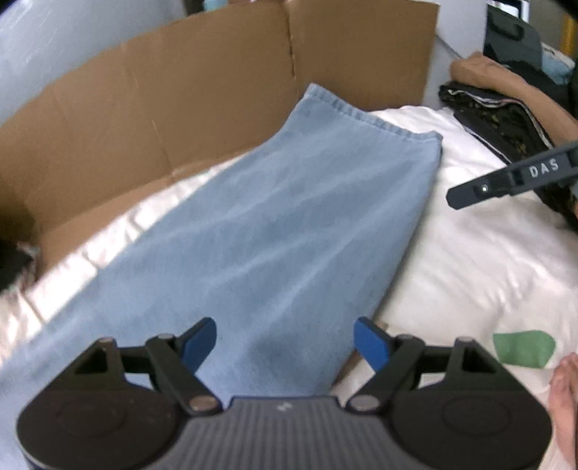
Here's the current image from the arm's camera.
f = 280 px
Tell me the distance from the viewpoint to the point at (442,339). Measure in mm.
150
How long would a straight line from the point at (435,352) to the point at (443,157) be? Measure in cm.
27.9
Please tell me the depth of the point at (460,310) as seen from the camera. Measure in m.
0.160
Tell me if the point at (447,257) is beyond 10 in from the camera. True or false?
False.
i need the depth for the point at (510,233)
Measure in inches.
7.6
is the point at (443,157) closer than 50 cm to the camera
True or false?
True.
